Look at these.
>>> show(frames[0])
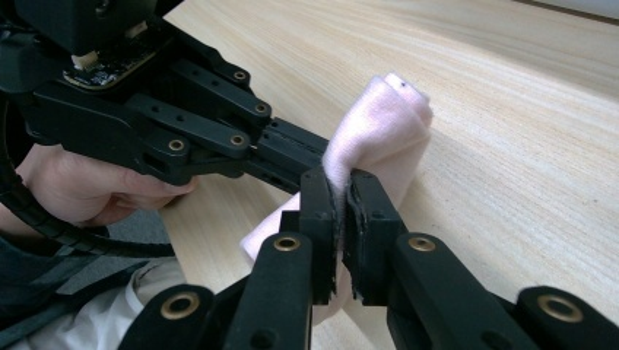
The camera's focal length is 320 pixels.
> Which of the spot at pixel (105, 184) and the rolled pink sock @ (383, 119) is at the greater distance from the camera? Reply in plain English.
Looks like the spot at pixel (105, 184).
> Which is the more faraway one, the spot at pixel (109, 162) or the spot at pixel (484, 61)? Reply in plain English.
The spot at pixel (484, 61) is the more distant one.
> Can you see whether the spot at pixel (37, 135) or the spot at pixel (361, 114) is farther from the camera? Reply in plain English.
The more distant is the spot at pixel (37, 135).
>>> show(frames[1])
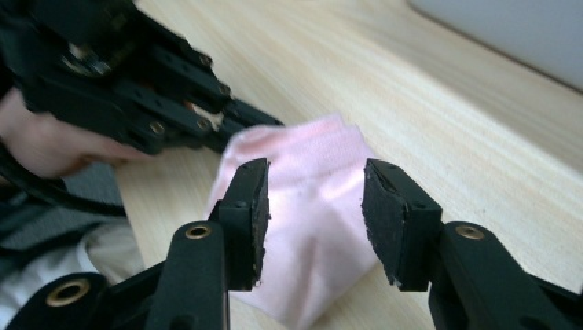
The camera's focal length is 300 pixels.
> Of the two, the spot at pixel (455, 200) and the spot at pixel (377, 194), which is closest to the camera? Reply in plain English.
Closer: the spot at pixel (377, 194)
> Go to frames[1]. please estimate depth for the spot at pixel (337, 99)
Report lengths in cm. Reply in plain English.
Estimated at 20.6 cm.
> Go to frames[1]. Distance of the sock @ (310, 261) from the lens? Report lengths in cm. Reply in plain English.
I'd estimate 14.7 cm.
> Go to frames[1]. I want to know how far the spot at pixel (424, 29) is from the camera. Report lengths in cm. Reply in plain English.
The spot at pixel (424, 29) sits about 21.8 cm away.
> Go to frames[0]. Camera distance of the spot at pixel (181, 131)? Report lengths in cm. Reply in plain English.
About 12.1 cm from the camera.
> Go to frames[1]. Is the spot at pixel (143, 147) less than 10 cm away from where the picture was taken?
no
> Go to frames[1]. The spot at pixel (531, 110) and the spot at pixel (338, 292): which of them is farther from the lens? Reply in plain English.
I think the spot at pixel (531, 110).
